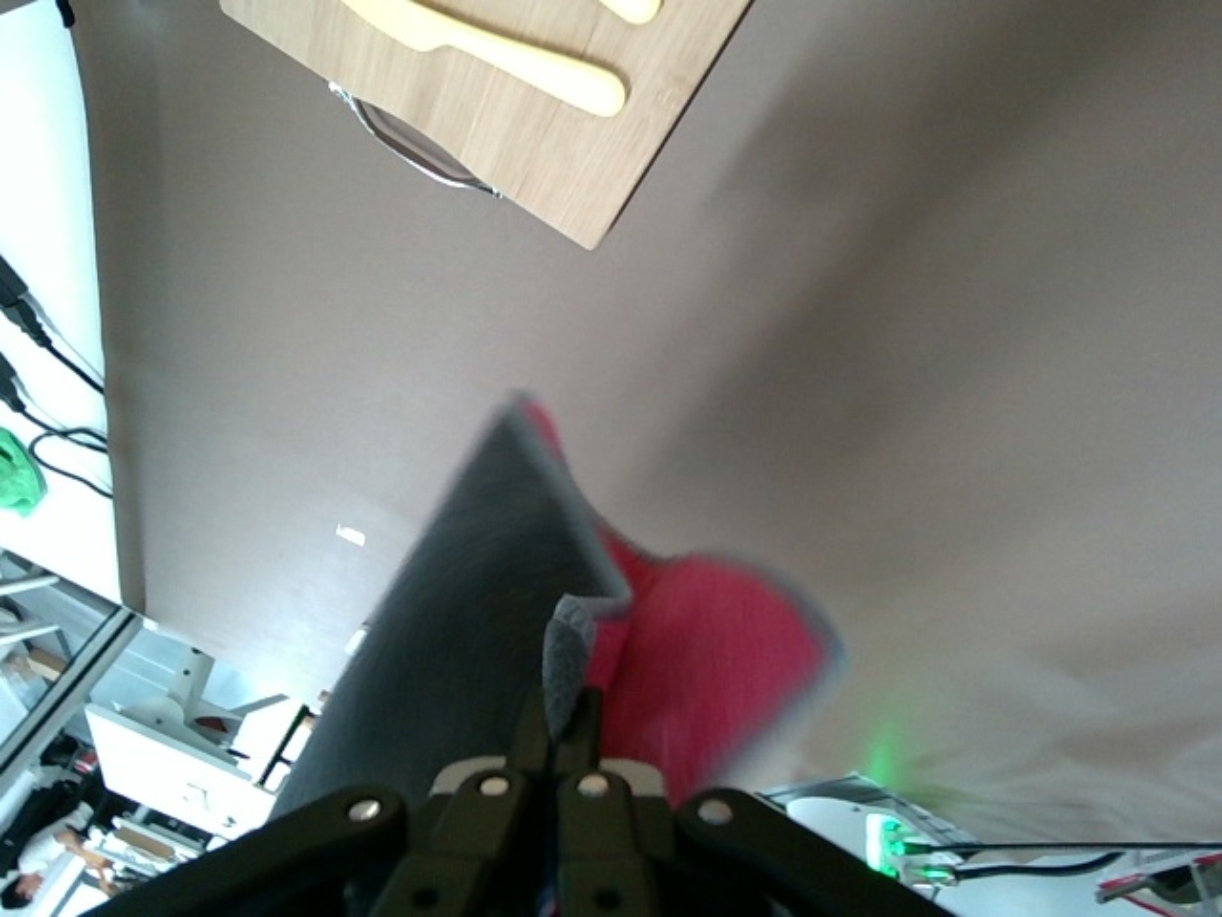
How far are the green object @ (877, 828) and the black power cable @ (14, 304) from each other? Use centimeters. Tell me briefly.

Close to 113.9 cm.

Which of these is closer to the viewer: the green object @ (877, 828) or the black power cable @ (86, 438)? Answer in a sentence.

The black power cable is in front.

